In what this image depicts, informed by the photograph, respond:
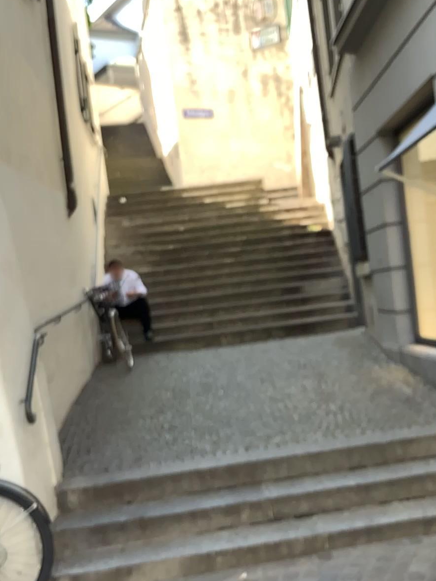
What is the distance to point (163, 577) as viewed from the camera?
415 centimetres

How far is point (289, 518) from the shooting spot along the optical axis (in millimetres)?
4485

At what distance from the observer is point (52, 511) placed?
4.57m

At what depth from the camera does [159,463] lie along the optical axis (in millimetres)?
4850

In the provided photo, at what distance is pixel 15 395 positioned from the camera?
440cm

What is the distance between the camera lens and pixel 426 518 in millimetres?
4363

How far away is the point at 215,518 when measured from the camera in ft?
14.7

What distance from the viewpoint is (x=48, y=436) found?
15.7ft
